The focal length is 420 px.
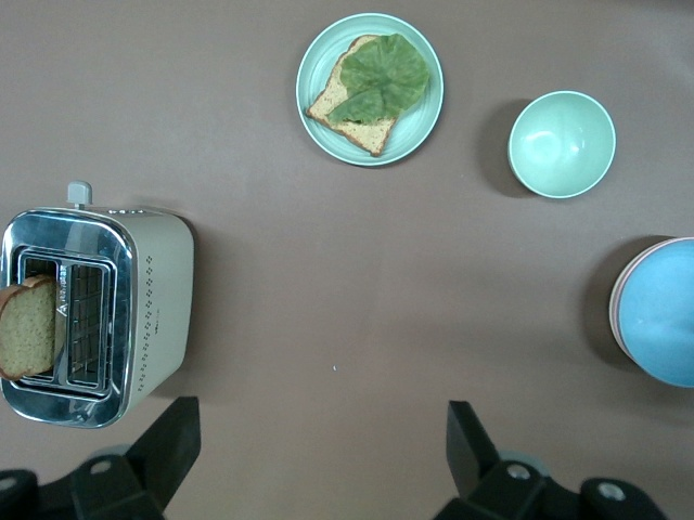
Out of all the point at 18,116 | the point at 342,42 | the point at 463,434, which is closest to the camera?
the point at 463,434

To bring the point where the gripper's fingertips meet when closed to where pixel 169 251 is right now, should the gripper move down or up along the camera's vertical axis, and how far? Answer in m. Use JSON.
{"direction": "up", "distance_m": 0.079}

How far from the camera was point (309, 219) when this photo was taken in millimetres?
612

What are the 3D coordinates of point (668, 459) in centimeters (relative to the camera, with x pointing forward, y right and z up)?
(63.4, 48.3, -29.7)

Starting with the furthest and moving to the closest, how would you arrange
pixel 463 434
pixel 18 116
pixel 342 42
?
1. pixel 18 116
2. pixel 342 42
3. pixel 463 434

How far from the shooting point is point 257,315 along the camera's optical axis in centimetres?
63.4

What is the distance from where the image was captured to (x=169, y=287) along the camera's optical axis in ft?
1.786

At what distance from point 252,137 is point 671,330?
2.143ft

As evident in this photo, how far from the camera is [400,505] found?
0.664 m

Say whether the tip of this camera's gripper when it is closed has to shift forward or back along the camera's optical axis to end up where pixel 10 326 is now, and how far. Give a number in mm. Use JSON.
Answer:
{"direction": "forward", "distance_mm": 262}

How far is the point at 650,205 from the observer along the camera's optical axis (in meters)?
0.589

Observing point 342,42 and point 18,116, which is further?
point 18,116

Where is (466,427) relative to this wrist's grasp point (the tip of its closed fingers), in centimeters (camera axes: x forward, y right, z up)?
(-3.4, 4.6, 1.2)

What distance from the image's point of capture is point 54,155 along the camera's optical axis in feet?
2.021

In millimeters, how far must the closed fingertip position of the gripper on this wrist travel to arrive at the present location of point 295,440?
543

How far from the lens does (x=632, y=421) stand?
62.9cm

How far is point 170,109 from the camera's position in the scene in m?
0.601

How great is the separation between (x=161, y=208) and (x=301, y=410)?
0.372 metres

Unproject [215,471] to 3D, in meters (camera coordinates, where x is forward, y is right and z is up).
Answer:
(0.671, -0.217, -0.333)

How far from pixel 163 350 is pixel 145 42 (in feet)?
1.419

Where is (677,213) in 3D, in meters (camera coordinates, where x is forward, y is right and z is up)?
(0.589, 0.462, 0.072)

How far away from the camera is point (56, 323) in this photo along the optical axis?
1.530 feet

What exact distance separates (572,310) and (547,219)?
14.0cm

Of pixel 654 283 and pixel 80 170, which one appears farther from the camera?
pixel 80 170

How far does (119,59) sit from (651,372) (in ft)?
2.858

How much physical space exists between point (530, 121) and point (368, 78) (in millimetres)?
225
